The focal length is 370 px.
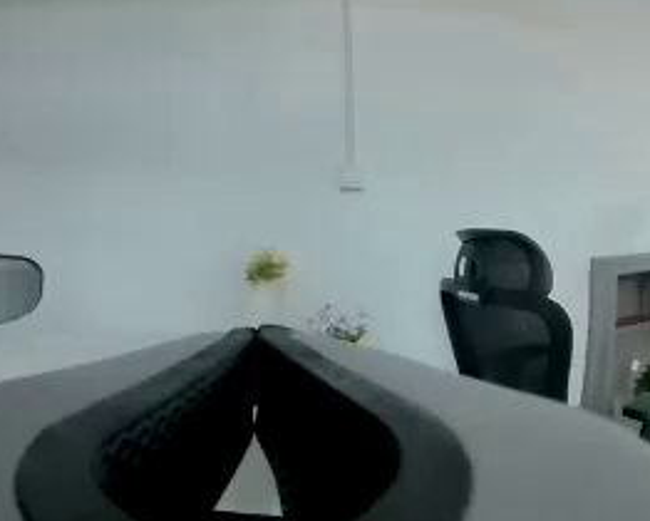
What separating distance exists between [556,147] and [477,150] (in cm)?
40.1

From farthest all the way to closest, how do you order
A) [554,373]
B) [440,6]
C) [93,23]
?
[440,6], [93,23], [554,373]

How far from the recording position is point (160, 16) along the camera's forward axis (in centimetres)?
117.4

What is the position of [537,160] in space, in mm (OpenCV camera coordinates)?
(879, -357, 1435)

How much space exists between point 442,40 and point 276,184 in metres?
0.923

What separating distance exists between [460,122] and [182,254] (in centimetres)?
114.7

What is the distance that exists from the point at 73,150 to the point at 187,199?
502mm

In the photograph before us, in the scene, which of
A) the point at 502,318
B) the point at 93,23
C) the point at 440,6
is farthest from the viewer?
the point at 440,6

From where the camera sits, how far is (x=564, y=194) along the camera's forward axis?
57.56 inches

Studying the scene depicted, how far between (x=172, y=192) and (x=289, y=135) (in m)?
0.467

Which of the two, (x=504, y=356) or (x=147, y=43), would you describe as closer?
(x=504, y=356)

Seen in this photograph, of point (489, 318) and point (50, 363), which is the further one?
point (50, 363)

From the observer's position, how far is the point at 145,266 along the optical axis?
1230 mm

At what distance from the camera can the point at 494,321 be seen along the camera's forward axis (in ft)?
3.189

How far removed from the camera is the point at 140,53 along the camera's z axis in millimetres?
1174

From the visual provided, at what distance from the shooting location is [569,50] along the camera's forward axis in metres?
1.465

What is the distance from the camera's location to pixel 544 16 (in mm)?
1441

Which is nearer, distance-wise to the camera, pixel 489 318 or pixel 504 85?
pixel 489 318

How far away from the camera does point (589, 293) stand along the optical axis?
148.8 cm

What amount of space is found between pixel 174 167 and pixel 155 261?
34.0cm

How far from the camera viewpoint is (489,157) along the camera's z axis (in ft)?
4.584

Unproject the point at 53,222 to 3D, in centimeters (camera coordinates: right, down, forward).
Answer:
(-98.9, -8.2, 117.4)

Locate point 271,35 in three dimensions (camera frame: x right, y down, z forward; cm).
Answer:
(-18.9, -85.2, 124.4)
